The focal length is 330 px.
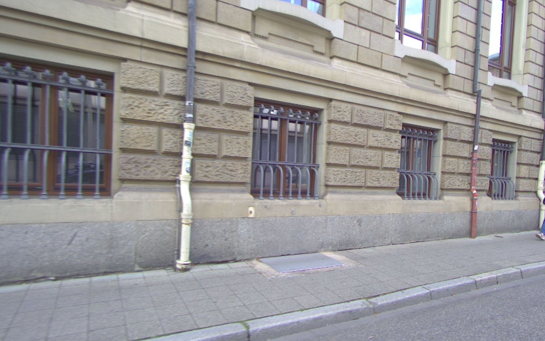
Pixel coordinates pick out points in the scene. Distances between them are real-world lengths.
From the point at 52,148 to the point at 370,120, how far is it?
534 cm

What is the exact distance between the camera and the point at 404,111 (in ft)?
23.6

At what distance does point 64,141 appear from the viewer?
176 inches

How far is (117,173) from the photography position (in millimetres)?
4458

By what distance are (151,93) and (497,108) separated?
879 centimetres

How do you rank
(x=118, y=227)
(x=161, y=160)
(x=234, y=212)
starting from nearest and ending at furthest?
1. (x=118, y=227)
2. (x=161, y=160)
3. (x=234, y=212)

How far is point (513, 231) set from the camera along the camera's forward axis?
8.77 meters

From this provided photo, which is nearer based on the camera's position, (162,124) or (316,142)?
(162,124)

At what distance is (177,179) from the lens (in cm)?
480

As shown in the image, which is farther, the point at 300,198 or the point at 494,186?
the point at 494,186

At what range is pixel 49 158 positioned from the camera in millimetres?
4345

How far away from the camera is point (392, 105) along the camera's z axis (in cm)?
699

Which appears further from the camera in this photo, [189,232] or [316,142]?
[316,142]

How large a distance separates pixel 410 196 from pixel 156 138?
5.63m

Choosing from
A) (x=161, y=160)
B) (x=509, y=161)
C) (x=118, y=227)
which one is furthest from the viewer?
(x=509, y=161)

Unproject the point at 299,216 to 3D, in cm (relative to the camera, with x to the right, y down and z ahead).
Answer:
(48, 77, 571)

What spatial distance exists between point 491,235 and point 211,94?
759cm

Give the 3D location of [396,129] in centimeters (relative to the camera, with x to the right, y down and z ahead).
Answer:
(275, -86, 720)

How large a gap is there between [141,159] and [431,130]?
6.52 metres

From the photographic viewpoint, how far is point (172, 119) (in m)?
4.77

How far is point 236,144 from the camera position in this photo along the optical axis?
5.20 meters

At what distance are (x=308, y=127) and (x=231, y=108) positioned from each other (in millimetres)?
1875

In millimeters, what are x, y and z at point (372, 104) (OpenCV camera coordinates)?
(2054, -1282, 6701)
